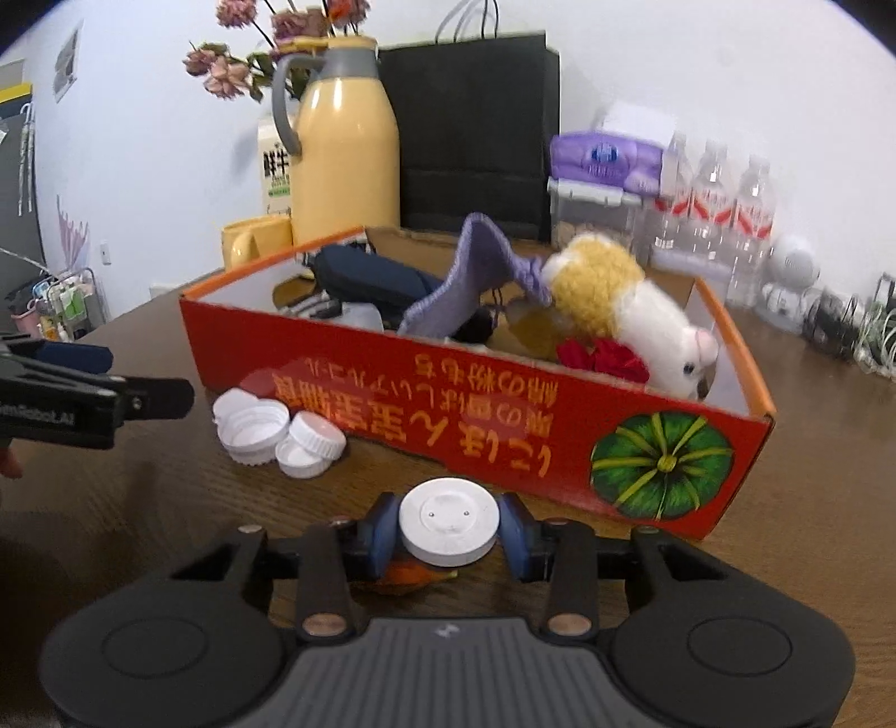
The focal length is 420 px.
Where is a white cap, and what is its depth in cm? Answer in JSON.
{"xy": [312, 430], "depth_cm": 19.3}
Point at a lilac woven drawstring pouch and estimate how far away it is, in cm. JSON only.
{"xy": [486, 264], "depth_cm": 21.9}
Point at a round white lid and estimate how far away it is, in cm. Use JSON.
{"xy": [449, 517], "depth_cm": 13.0}
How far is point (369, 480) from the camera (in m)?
0.20
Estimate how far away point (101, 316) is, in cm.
129.0
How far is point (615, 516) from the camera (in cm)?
17.3
